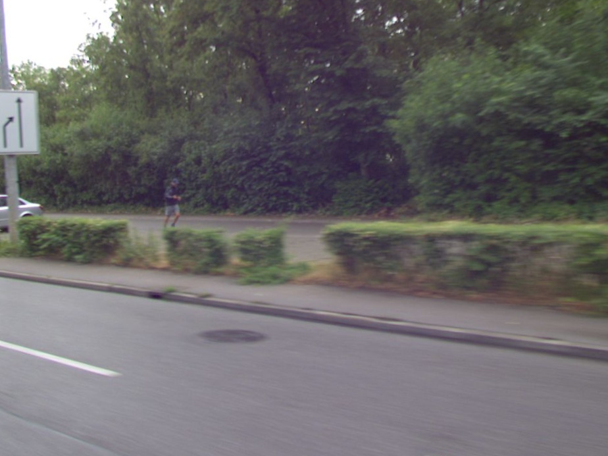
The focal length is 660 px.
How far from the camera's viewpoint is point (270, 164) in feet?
107

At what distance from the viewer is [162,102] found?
4428 centimetres

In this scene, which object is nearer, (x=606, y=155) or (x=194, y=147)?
(x=606, y=155)

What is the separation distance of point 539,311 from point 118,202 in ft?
131

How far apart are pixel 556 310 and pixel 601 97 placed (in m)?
12.5

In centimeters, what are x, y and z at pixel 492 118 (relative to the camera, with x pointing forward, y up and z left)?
(2078, 336, -586)

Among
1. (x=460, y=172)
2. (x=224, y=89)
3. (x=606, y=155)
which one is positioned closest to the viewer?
(x=606, y=155)

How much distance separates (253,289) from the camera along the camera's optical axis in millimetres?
10129

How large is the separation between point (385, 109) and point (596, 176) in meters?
11.3

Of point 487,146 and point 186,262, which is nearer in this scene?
point 186,262

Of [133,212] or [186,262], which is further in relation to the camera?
[133,212]

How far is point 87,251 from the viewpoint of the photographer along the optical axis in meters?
14.2

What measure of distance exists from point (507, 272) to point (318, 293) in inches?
102

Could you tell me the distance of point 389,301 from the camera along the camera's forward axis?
8769 millimetres

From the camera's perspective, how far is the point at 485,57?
78.8 ft

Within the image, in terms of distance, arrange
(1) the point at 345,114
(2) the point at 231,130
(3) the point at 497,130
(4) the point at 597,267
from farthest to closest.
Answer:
(2) the point at 231,130 → (1) the point at 345,114 → (3) the point at 497,130 → (4) the point at 597,267

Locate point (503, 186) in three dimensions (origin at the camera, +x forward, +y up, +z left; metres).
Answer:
(21.41, 1.30, -6.35)

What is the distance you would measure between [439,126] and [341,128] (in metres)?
9.19

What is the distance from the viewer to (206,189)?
37.3 meters

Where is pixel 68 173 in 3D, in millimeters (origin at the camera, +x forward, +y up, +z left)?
(44756, 3679, 16432)

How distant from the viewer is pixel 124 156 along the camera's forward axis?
4095 cm

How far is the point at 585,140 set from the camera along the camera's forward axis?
19.4m

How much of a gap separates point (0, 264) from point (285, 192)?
64.3ft
